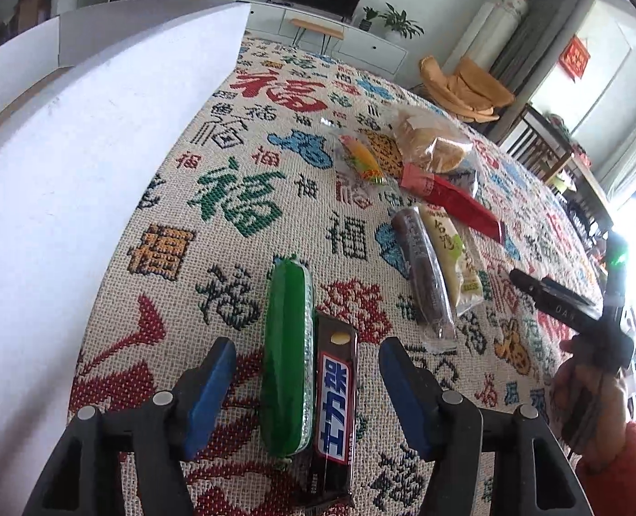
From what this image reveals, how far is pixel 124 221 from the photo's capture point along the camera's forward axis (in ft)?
0.439

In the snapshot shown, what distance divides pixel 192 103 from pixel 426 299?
0.237 m

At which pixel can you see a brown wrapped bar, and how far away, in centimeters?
[425,272], 18.3 centimeters

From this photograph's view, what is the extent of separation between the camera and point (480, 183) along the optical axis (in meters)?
0.356

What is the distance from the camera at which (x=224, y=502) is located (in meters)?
0.083

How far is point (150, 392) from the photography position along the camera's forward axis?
0.100 m

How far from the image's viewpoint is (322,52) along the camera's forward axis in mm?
2072

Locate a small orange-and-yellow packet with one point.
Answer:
(363, 160)

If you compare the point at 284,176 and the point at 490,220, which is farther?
the point at 490,220

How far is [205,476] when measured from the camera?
0.287 ft

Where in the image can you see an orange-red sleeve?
(625,481)

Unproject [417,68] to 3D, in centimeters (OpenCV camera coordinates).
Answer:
(99.8, -187.8, 217.9)

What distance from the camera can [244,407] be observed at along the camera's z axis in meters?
0.113

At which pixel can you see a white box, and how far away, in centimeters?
[74, 176], 7.2 centimeters

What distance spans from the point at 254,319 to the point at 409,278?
114mm

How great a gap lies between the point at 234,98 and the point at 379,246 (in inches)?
8.47

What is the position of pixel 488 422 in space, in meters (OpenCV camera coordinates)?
(0.052, 0.048, 0.061)

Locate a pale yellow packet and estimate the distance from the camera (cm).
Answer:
(450, 256), 20.1 cm

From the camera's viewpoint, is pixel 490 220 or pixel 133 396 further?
pixel 490 220

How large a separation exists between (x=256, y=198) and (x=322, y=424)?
14.4 cm

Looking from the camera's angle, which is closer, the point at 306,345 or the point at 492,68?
the point at 306,345

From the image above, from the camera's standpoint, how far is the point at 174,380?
10.8 centimetres

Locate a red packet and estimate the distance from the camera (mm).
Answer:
(452, 201), 246 mm
